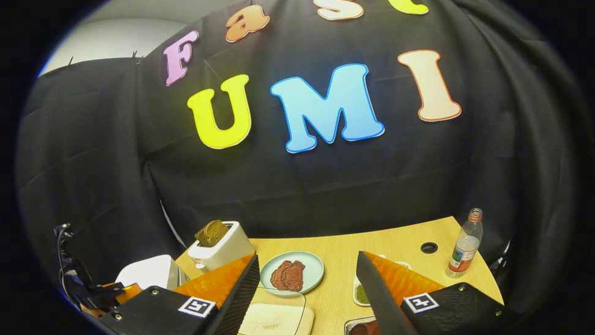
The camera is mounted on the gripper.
What's the distance to the spot at pixel <429, 201> from the camera position?

58.3 cm

Say the depth of the spot at pixel <466, 136>.

48.8 cm

What's the depth of the toaster at pixel <218, 246> in this frame?

49.1 cm

From this vantage point, how far off is the lidded tray at pixel <277, 321>?

32.3 cm

How far off is the spot at pixel <251, 241> from whoever took this picture?

76.0 cm

